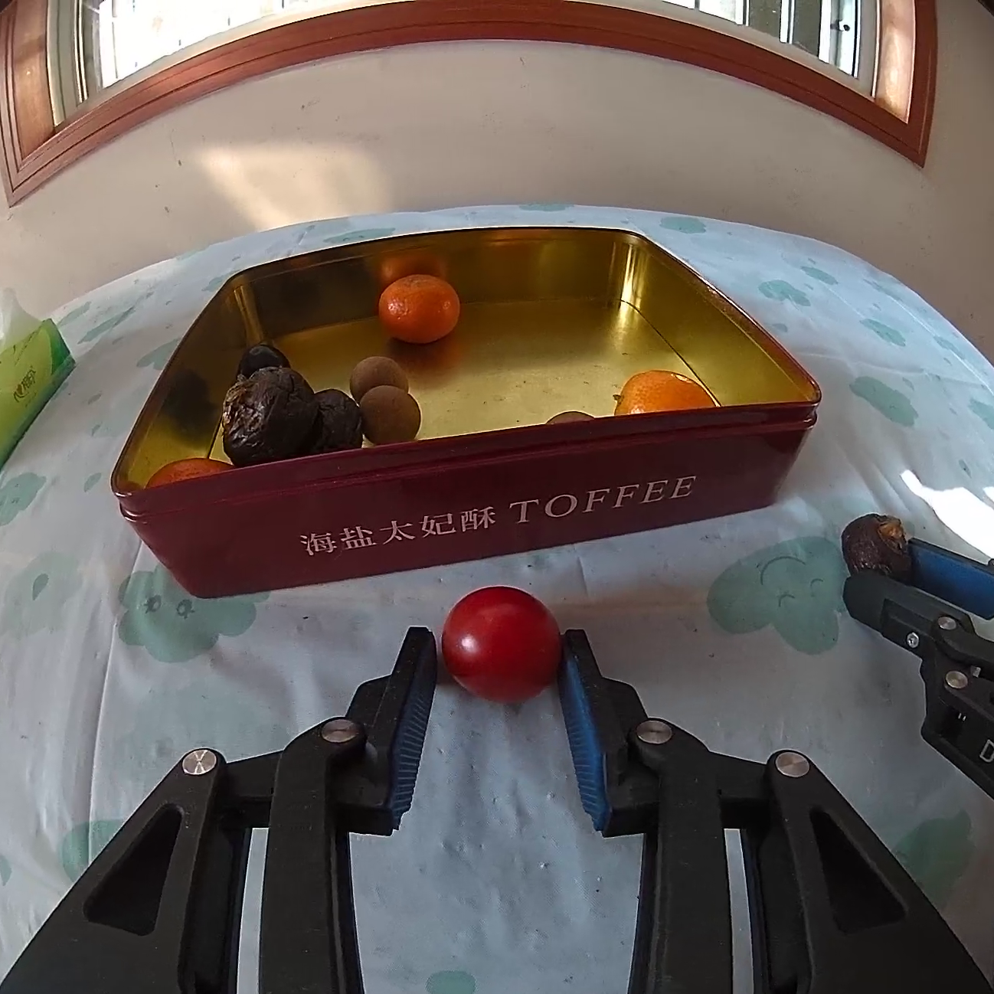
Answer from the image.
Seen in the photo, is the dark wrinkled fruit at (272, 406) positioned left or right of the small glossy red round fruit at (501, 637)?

left

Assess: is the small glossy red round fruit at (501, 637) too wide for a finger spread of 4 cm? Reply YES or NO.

NO

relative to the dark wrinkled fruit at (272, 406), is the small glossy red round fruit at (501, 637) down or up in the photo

down

